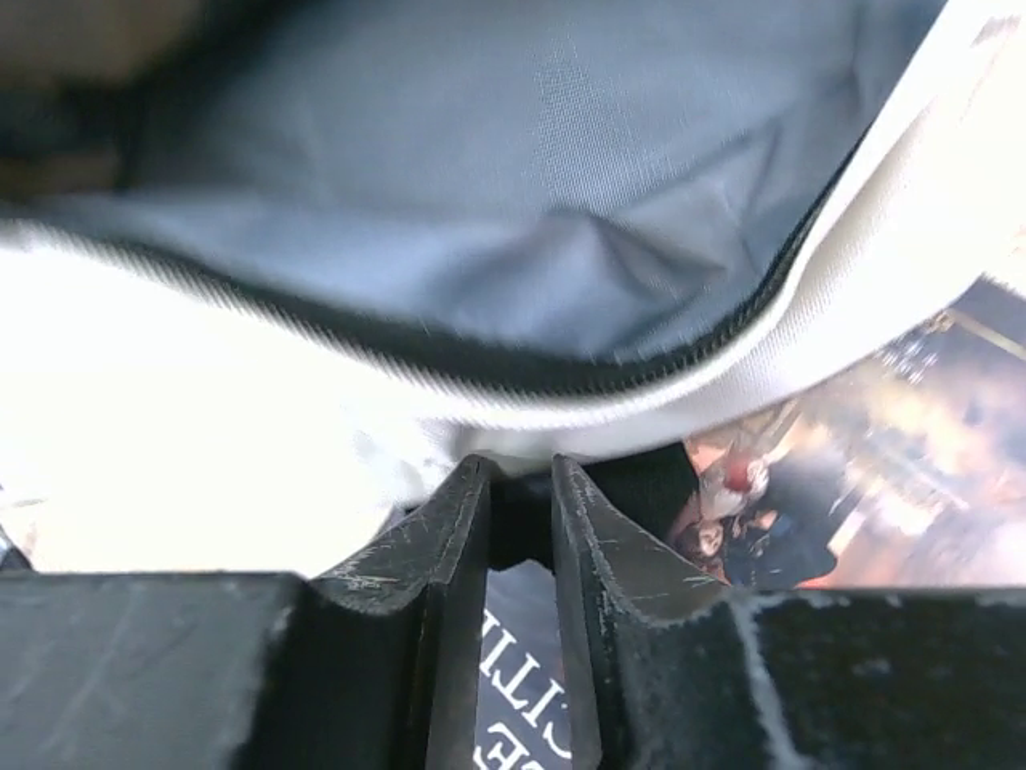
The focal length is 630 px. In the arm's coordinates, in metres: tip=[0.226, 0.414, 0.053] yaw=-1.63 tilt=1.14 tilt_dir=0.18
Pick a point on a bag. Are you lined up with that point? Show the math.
Bag: pixel (404, 236)
Where the gripper would land if it went straight down: (524, 471)
Gap right in the picture: about -0.027 m
Gap up in the picture: about 0.060 m
Picture right, in the arm's axes = (cos(yaw), sin(yaw)) = (cos(-1.63), sin(-1.63)) = (-0.059, -0.998)
Picture up, in the arm's axes = (-sin(yaw), cos(yaw)) = (0.998, -0.059)
Move = gap right * picture right + gap up * picture up = -0.027 * (-0.059, -0.998) + 0.060 * (0.998, -0.059) = (0.061, 0.023) m
New position = tip + move = (0.226, 0.414) + (0.061, 0.023) = (0.287, 0.437) m
Distance to move = sqrt(0.061^2 + 0.023^2) = 0.065 m
Lined up (within 0.02 m)? 0.065 >= 0.02, so no
